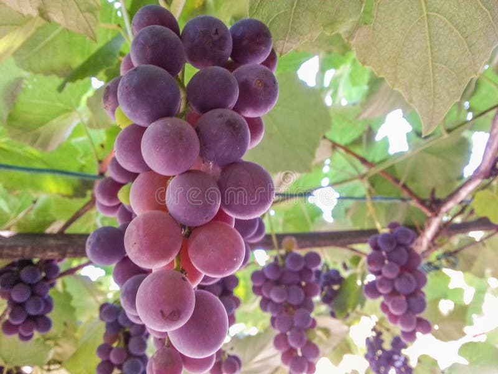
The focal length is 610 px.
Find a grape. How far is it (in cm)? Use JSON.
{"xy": [202, 328], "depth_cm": 19.6}
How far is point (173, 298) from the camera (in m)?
0.188
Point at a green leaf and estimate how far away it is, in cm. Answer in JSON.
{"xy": [291, 128], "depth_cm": 40.2}
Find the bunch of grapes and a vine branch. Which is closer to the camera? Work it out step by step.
Bunch of grapes: pixel (186, 172), depth ≈ 20.6 cm
Vine branch: pixel (388, 178), depth ≈ 52.3 cm
Compare the depths: 20.6 < 52.3
Answer: bunch of grapes
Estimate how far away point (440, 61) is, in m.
0.258
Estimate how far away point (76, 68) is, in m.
0.367
